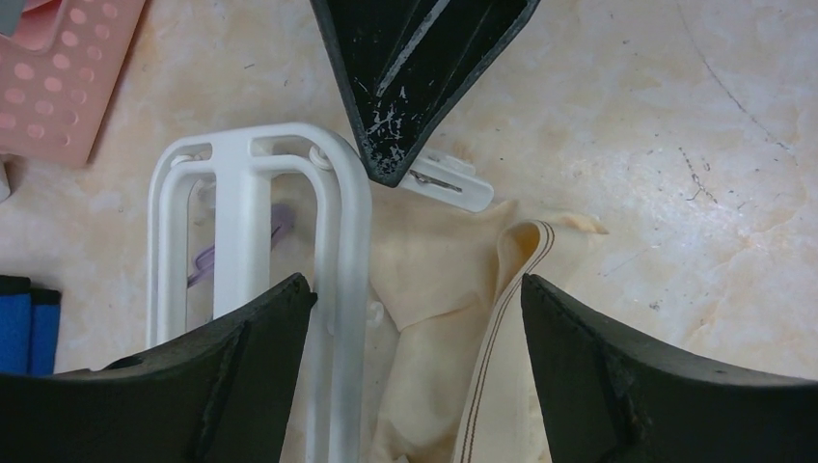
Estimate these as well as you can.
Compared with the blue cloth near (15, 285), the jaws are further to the right in the image.
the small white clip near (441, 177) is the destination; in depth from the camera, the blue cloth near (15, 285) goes closer
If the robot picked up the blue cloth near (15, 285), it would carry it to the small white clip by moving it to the right in the frame.
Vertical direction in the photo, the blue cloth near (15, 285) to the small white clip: up.
